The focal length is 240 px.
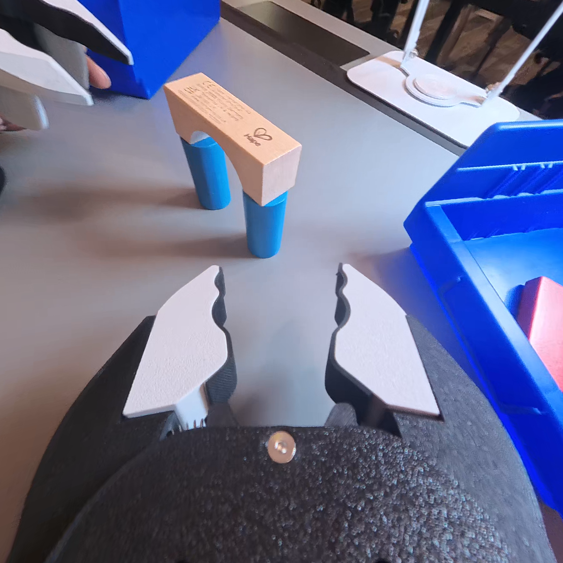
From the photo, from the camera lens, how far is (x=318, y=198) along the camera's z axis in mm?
238

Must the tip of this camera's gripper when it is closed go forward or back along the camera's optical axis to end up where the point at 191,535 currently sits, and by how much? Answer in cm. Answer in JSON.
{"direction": "back", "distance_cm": 10.6}

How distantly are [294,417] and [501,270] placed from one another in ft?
0.735

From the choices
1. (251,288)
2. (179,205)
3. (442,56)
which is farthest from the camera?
(442,56)

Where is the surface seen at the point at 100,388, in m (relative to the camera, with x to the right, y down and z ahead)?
(-0.050, 0.030, 0.065)

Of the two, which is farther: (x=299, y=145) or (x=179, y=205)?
(x=179, y=205)

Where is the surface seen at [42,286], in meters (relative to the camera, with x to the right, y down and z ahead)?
(-0.174, 0.004, 0.172)

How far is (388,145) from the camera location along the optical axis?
0.289 metres

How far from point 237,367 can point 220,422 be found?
4.21 inches

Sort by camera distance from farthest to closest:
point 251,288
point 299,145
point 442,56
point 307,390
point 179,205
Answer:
point 442,56
point 179,205
point 251,288
point 307,390
point 299,145

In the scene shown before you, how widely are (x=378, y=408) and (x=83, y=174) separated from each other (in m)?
0.300

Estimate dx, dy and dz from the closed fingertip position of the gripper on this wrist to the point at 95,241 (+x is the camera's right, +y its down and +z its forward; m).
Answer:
(-0.152, -0.024, 0.048)

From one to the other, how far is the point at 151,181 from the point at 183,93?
0.366 ft

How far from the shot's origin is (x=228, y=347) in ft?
0.254

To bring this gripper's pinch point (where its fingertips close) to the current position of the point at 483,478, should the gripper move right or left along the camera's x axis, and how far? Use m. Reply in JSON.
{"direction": "right", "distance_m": 0.042}

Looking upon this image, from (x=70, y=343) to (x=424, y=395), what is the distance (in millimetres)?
202

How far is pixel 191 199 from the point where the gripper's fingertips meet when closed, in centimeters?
13.4

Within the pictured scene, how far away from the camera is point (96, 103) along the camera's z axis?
27.4cm

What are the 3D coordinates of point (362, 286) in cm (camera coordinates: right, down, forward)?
(3.7, 0.2, 10.6)

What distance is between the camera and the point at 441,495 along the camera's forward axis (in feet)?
0.141

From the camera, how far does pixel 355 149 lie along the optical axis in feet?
0.916

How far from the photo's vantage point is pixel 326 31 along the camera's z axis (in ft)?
1.395

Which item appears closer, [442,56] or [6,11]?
[6,11]

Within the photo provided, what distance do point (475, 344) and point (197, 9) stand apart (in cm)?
51.4

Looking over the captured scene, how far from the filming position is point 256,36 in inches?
15.38

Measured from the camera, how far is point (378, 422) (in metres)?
0.064

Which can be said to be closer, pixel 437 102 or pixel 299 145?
pixel 299 145
